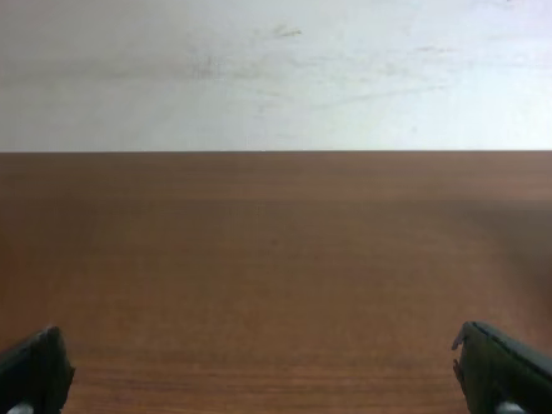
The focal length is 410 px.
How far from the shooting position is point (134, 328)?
0.33 meters

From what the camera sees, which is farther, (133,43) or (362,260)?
(133,43)

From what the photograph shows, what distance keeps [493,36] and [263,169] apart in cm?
35.1

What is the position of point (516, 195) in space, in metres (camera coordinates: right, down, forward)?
(0.281, -0.013, 0.477)

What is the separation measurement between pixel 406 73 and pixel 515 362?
1.811 ft

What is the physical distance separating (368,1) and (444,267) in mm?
357

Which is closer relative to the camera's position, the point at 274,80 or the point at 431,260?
the point at 431,260

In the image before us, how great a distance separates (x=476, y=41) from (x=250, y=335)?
1.588 feet

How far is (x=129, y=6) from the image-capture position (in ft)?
1.80

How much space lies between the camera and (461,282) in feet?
1.17

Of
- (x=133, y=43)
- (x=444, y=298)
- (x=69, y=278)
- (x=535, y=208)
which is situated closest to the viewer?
(x=444, y=298)

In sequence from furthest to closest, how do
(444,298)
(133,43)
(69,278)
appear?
(133,43) > (69,278) > (444,298)

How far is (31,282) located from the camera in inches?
14.91

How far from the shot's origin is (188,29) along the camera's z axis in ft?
1.83

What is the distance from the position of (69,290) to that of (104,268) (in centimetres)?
3.8

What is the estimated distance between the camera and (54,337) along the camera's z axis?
3.53 inches

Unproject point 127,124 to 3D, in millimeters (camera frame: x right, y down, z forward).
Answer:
(-235, -130, 635)

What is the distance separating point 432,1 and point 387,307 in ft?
1.34

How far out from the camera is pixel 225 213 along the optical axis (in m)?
0.47

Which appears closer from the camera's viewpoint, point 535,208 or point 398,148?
point 535,208

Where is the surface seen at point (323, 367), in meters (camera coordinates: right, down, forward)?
(0.033, 0.113, 0.287)

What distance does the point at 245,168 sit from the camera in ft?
1.89

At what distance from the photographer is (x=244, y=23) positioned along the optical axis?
549mm
